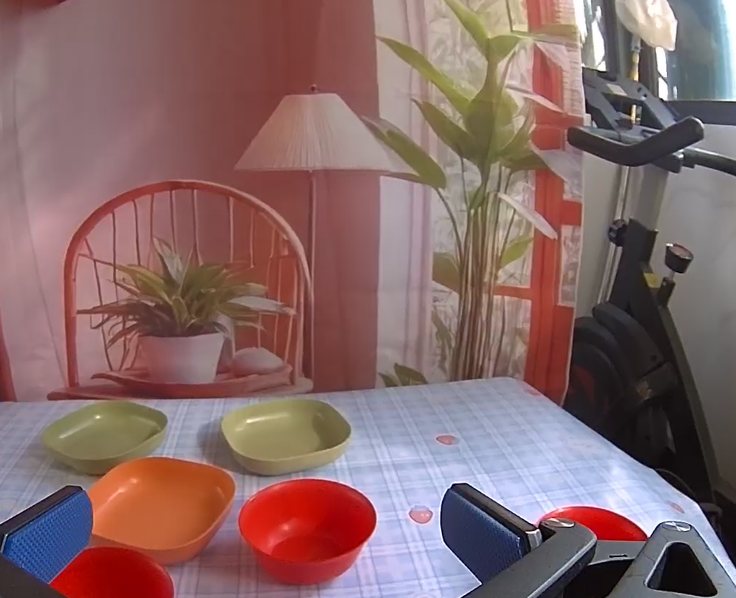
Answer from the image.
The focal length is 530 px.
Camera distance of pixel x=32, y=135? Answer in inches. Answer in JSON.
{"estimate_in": 28.1}
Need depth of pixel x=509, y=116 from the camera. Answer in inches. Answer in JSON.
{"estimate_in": 34.4}
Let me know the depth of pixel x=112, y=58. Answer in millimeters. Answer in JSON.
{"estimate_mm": 716}
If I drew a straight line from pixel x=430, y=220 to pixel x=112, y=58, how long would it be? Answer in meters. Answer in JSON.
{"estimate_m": 0.576}
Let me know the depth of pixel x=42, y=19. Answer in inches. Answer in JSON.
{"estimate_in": 26.4}
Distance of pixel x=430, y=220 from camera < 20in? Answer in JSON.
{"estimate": false}
